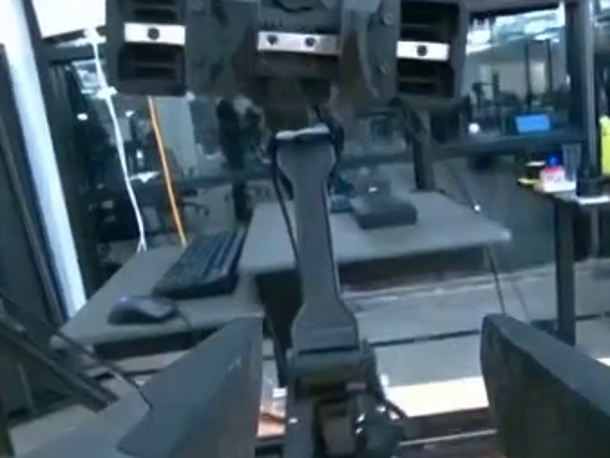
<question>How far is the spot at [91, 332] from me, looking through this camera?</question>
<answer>roughly 38.2 inches</answer>
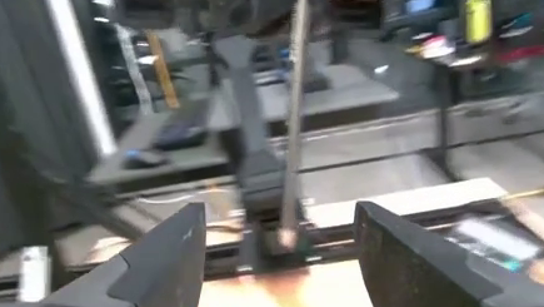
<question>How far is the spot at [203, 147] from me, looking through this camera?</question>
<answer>roughly 41.5 inches</answer>
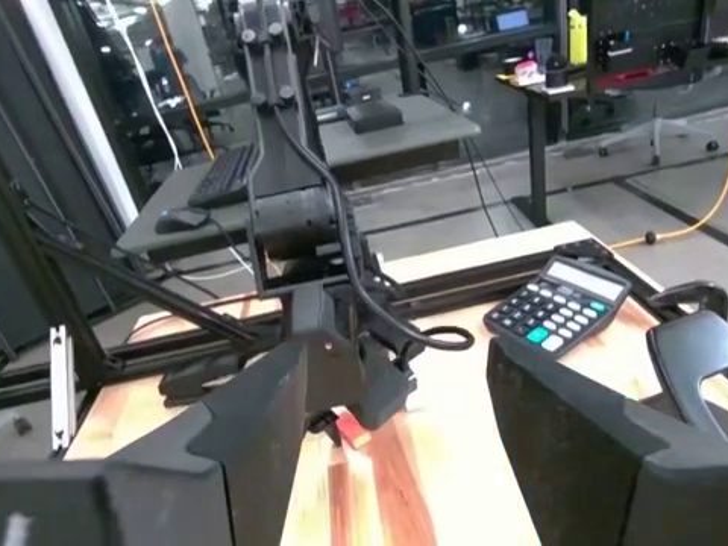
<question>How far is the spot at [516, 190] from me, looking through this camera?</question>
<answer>roughly 123.1 inches</answer>
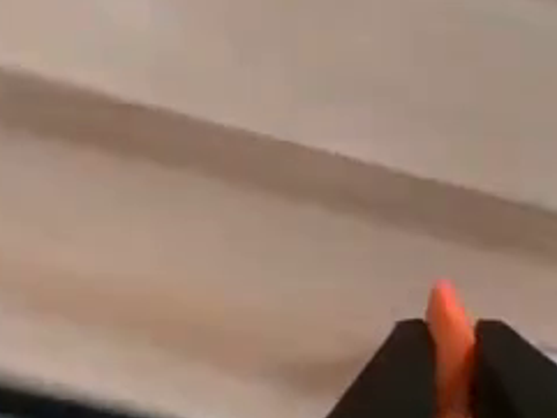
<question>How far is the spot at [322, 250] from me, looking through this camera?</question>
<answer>roughly 5.6 inches</answer>
